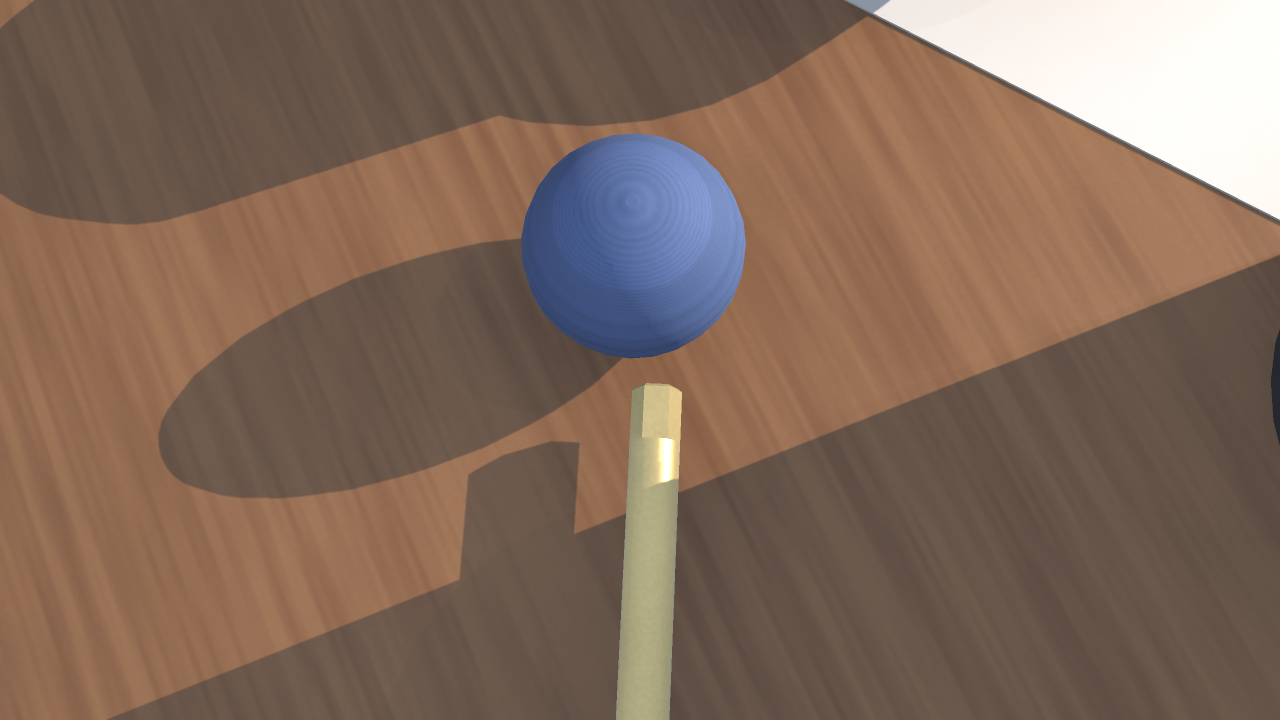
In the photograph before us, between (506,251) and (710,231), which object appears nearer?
(710,231)

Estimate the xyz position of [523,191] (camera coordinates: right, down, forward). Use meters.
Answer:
(-0.023, -0.033, 0.263)

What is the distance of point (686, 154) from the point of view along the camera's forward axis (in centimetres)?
22.9

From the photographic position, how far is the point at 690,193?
0.222m

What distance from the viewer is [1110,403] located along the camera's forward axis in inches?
9.82

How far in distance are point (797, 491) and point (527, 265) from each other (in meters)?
0.065

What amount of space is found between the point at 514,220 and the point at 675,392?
0.169ft

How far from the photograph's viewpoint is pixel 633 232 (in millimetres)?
218

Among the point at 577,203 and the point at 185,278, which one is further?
the point at 185,278

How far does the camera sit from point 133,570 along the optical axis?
0.796ft

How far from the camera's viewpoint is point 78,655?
23.8cm

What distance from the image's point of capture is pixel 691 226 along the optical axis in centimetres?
22.1

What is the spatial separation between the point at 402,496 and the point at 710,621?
0.061 meters

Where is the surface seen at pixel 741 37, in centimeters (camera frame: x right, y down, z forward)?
(2.1, -6.6, 27.2)

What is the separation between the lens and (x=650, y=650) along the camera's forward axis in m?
0.221

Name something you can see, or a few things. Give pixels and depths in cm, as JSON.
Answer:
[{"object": "ball", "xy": [633, 245], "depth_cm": 21.8}]

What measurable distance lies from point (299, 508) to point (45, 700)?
0.179 feet
